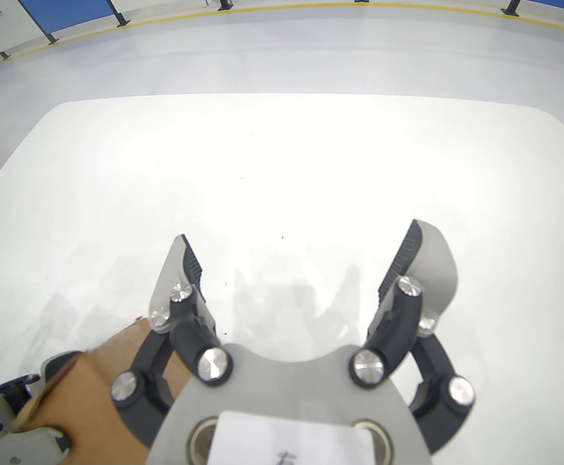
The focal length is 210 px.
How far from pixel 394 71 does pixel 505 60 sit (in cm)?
89.6

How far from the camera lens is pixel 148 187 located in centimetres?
29.3

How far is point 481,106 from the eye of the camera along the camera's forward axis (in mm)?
317

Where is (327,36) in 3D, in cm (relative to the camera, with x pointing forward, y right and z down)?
(179.3, 32.6, -160.8)

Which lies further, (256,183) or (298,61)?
(298,61)

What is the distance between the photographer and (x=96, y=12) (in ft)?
8.005

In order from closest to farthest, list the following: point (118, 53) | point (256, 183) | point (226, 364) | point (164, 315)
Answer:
point (226, 364), point (164, 315), point (256, 183), point (118, 53)

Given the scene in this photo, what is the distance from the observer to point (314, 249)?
0.233m

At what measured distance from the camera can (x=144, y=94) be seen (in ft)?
5.500

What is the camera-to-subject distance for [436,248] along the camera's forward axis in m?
0.078

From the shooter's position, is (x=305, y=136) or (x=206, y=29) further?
(x=206, y=29)

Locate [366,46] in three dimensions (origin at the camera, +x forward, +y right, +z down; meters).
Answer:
(1.678, 0.619, -1.427)

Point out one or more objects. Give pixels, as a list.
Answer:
- carton (83, 388)

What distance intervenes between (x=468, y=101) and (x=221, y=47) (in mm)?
2293

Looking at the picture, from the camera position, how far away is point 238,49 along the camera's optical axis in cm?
183.4

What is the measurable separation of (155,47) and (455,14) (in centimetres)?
294.8

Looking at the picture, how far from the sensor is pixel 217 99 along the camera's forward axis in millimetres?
375

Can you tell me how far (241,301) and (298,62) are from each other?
1973 millimetres
